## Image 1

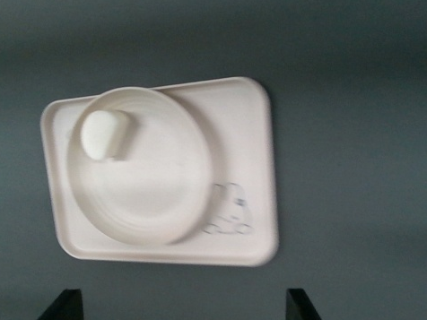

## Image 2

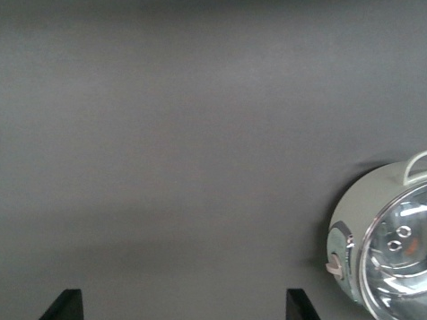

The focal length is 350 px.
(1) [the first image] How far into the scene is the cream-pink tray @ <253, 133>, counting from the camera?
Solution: about 39.9 centimeters
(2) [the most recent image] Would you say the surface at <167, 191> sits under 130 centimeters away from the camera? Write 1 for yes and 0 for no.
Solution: 1
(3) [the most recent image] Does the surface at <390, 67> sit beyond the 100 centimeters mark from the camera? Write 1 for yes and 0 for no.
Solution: 0
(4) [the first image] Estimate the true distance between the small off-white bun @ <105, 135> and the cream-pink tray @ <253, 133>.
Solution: about 17.6 centimeters
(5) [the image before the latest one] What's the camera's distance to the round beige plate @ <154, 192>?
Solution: about 44.0 centimeters
